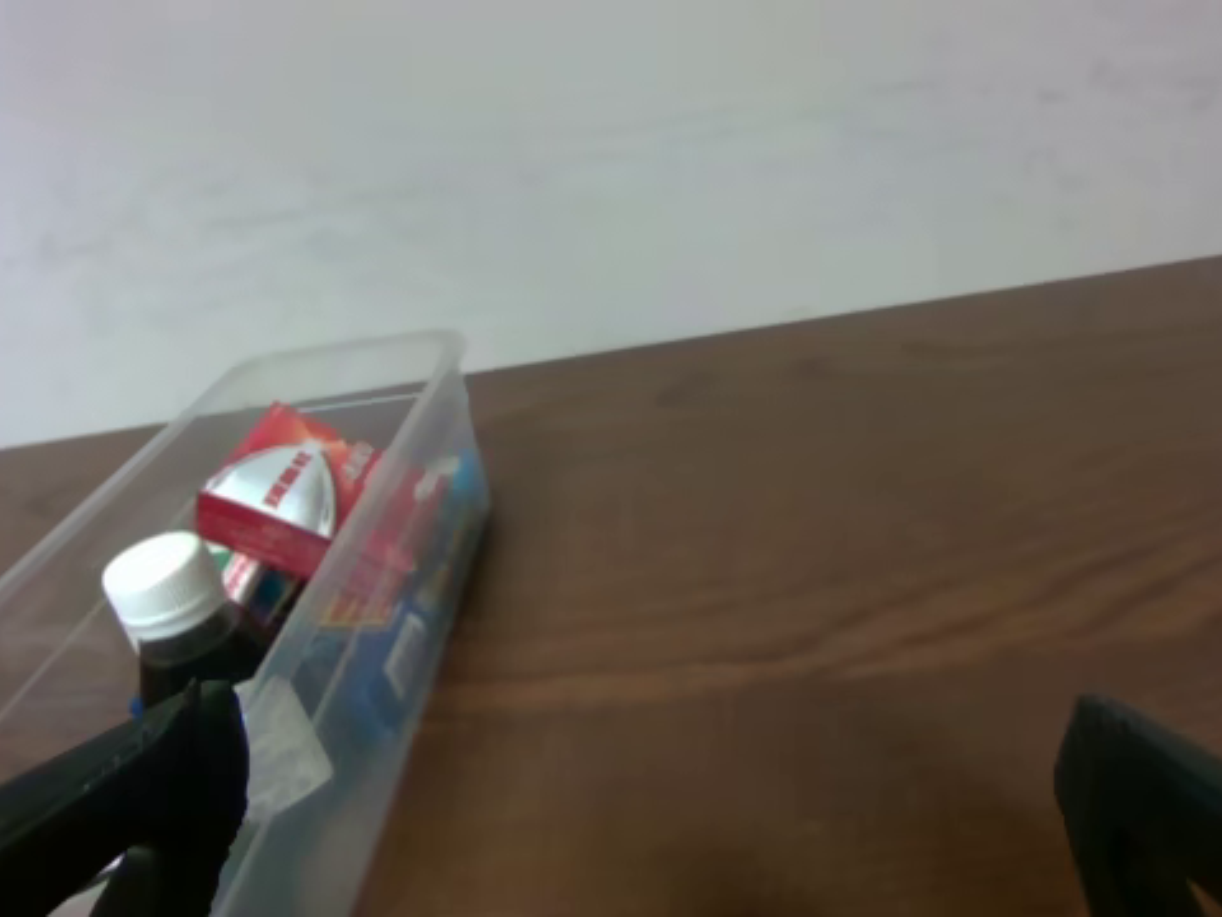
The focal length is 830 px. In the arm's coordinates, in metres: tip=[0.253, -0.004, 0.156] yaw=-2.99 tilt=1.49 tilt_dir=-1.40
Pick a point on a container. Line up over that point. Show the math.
Container: pixel (14, 686)
Spot straight below the gripper: below the picture
Error right in the picture ≈ -0.245 m
Error up in the picture ≈ 0.140 m
Picture right, in the arm's axes = (cos(yaw), sin(yaw)) = (cos(-2.99), sin(-2.99)) = (-0.989, -0.151)
Picture up, in the arm's axes = (-sin(yaw), cos(yaw)) = (0.151, -0.989)
Move = error right × picture right + error up × picture up = -0.245 × (-0.989, -0.151) + 0.140 × (0.151, -0.989) = (0.263, -0.101) m
Target = tip + move = (0.253, -0.004) + (0.263, -0.101) = (0.516, -0.105) m
Distance to move = √(0.263² + (-0.101)²) = 0.282 m
Already lined up (within 0.02 m)? 0.282 ≥ 0.02, so no
